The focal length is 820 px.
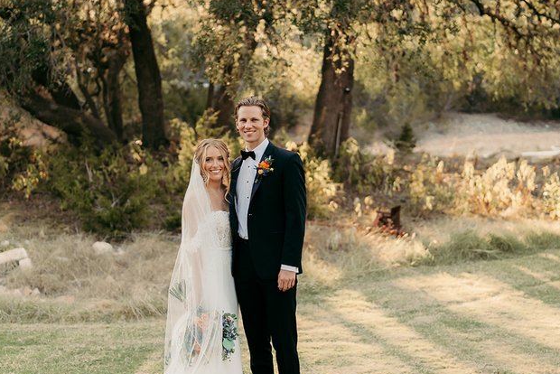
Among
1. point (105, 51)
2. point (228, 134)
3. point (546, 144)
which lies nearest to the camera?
point (228, 134)

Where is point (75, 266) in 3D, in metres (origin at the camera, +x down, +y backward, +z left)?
(0.88, -8.86, 2.26)

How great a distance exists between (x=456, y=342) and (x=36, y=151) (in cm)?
863

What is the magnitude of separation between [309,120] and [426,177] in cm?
1214

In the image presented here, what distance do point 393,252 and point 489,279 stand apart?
1305 millimetres

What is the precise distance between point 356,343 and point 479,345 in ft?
3.12

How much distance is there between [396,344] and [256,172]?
2.73 metres

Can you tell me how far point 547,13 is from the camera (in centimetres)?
1334

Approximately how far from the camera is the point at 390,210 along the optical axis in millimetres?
11572

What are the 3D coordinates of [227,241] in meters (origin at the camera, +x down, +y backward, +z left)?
(0.30, -4.41, 0.29)

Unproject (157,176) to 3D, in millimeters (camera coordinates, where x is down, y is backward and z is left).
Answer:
(-152, -11837, 1787)

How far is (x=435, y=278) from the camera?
29.9 feet

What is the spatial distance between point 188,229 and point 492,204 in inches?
347

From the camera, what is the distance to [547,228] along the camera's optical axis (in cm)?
1133

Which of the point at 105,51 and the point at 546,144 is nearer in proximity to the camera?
the point at 105,51

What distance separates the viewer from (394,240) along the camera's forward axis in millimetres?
10396

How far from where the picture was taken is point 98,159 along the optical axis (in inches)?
484

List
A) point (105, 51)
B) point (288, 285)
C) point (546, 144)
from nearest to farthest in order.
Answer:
point (288, 285), point (105, 51), point (546, 144)

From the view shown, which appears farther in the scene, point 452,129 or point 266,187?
point 452,129

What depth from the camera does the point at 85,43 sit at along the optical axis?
1276cm

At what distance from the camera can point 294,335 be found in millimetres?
4417

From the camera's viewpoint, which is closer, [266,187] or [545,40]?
[266,187]

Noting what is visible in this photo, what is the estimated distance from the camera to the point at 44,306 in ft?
24.5
